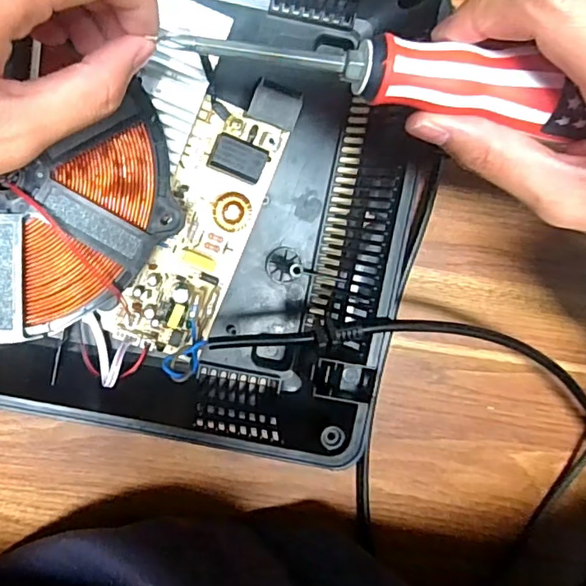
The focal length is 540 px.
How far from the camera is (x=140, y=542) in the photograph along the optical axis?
289mm

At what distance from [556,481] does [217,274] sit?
0.864 ft

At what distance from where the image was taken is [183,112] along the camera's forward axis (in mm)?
284

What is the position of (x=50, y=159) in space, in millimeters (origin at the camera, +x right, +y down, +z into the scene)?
(-119, -65, 244)

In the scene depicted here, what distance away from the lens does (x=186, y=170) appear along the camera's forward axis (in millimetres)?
296

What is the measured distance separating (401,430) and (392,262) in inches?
5.10

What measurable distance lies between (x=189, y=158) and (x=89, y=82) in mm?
131

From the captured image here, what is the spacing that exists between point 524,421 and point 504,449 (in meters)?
0.023

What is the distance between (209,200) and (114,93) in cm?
13.3

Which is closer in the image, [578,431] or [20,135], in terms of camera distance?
[20,135]

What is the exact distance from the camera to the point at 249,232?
1.017 feet

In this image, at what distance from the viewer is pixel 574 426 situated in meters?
0.400

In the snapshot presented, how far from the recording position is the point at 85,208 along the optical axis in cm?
25.2

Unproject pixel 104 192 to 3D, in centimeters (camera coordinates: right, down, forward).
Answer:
(-9.6, -5.1, 26.1)

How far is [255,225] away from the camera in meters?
0.317

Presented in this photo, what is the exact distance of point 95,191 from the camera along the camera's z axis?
260 mm

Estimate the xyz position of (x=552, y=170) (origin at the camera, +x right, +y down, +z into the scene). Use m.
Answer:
(0.091, -0.046, 0.212)

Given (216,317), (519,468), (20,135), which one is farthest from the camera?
(519,468)

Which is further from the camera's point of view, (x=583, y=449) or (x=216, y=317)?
(x=583, y=449)

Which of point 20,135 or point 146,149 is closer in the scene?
point 20,135

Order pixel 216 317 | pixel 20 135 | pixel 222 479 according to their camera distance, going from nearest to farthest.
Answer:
pixel 20 135, pixel 216 317, pixel 222 479

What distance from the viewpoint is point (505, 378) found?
15.18 inches

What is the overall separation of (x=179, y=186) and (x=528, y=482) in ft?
0.968
